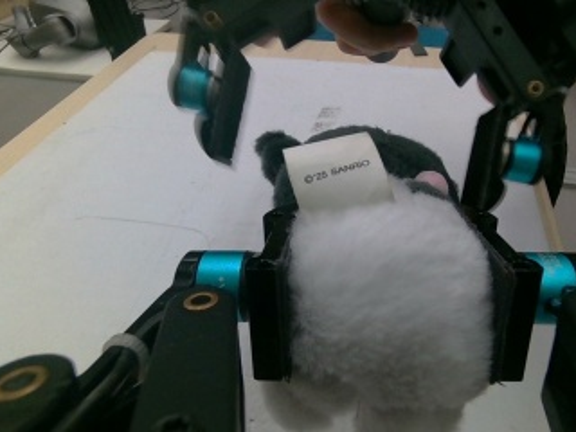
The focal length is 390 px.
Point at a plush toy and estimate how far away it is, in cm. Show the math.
Pixel: (389, 281)
Opposite edges: (291, 271), (489, 306)
Apparent span = √((489 − 291)² + (306 − 271)²) = 201 px
Physical span ≈ 4.0 cm
Depth = focal length × physical span / apparent span = 390 × 4.0 / 201 = 7.8 cm
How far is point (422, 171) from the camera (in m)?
0.11
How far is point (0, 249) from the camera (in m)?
0.32
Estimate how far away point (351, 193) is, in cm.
8.5
